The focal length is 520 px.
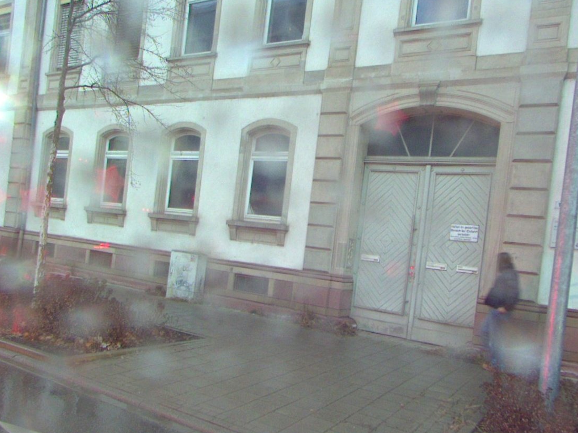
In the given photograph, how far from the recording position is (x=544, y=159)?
8208 mm

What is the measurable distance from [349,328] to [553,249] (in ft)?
11.7

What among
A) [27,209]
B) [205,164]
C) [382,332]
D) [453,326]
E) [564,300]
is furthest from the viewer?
[27,209]

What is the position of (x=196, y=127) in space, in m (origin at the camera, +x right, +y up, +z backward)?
(-2.13, 1.95, -12.10)

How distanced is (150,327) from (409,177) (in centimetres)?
540

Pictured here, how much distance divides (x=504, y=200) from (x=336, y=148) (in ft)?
10.4

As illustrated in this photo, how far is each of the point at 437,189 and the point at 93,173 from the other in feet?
29.6

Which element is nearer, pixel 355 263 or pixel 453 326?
pixel 453 326

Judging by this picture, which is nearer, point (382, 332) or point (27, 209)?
point (382, 332)

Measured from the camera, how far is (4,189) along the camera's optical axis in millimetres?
15622

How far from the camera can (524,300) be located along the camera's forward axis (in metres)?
7.22

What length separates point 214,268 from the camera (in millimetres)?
11369

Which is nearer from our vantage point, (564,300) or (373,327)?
(564,300)

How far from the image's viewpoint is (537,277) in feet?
26.4

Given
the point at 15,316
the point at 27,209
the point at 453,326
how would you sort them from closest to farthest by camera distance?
1. the point at 15,316
2. the point at 453,326
3. the point at 27,209

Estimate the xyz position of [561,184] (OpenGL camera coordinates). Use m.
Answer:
(4.21, 0.47, -8.12)

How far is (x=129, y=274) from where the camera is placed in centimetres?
1272

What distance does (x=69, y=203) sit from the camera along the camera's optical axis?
1427 cm

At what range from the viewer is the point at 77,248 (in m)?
13.8

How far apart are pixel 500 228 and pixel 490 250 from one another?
1.25 feet

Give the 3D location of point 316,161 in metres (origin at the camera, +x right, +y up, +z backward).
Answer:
(0.53, 1.03, -10.28)

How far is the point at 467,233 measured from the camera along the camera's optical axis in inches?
361

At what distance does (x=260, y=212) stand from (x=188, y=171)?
6.88ft
